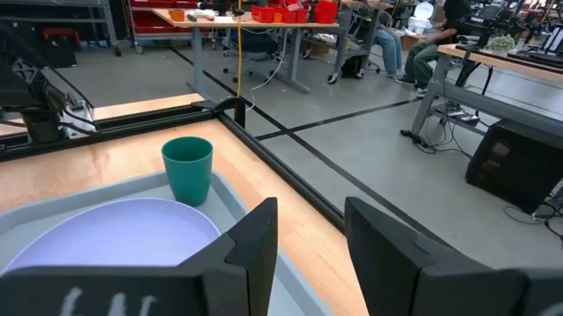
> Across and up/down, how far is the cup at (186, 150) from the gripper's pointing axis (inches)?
Shift 6.9 in left and 3.9 in down.
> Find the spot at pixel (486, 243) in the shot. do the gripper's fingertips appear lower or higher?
In the shot, the gripper's fingertips appear higher than the spot at pixel (486, 243).
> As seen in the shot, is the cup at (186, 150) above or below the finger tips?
The cup at (186, 150) appears above the finger tips in the shot.
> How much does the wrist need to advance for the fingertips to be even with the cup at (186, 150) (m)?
0.361 m more.
